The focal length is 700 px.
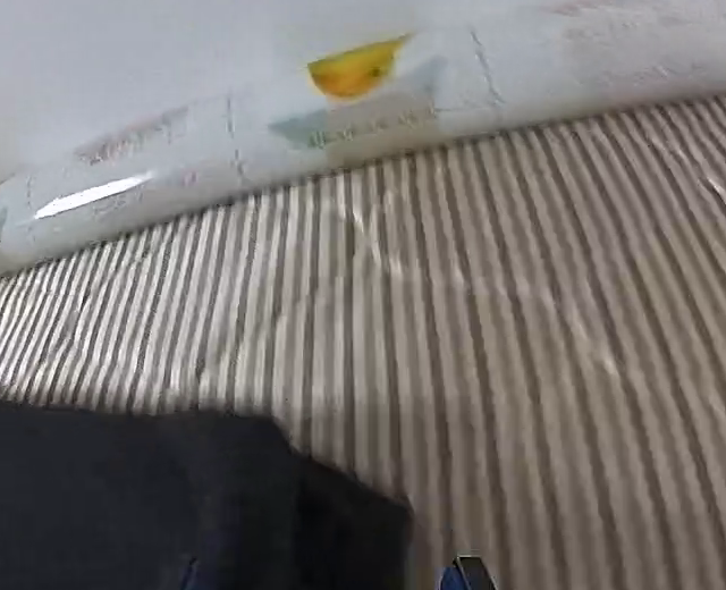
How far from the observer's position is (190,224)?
1.162 feet

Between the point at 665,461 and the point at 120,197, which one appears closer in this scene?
the point at 665,461

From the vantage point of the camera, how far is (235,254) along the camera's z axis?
0.32 m

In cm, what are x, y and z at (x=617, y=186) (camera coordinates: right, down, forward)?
(10.7, -4.8, 28.2)

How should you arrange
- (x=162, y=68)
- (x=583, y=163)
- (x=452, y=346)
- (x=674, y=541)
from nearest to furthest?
1. (x=674, y=541)
2. (x=452, y=346)
3. (x=583, y=163)
4. (x=162, y=68)

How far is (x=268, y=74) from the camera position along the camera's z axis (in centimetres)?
35.0

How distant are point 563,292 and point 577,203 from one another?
0.05m

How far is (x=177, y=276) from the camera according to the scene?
329 millimetres

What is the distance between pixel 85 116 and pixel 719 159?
12.74 inches

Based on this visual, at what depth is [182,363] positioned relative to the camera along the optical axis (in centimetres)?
28.5

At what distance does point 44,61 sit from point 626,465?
34.1 centimetres

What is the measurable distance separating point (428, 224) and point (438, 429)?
103 mm

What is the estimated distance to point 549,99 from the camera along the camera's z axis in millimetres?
307

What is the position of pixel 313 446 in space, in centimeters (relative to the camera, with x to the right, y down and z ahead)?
(-1.7, 5.2, 23.6)

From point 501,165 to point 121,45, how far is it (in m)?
0.20

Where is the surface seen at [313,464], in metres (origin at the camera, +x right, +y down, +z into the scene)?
(-0.015, 0.053, 0.214)

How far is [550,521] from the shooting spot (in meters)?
0.19

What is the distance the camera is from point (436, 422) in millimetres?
228

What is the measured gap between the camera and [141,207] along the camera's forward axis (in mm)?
344

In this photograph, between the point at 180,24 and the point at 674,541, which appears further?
the point at 180,24

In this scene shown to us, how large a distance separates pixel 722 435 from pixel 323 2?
0.26 meters

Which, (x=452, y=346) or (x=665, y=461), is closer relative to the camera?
(x=665, y=461)

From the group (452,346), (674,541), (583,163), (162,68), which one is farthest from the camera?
(162,68)
